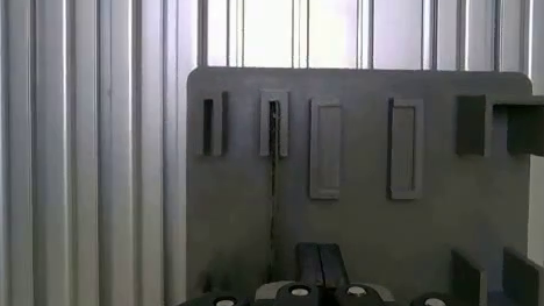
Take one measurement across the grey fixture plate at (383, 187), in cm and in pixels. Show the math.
Physical span ≈ 20.6 cm
Edge pixels: (187, 181), (528, 185)
Apparent span = sqrt((528 - 187)^2 + (185 - 181)^2) = 341 px
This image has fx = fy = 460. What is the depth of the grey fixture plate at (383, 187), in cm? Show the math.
Distance = focal length * physical span / apparent span = 460 * 20.6 / 341 = 27.8 cm
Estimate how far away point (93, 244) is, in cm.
27.8
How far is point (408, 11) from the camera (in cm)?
28.0
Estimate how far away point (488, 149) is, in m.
0.236
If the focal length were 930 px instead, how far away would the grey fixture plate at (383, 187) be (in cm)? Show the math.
Distance = focal length * physical span / apparent span = 930 * 20.6 / 341 = 56.2 cm
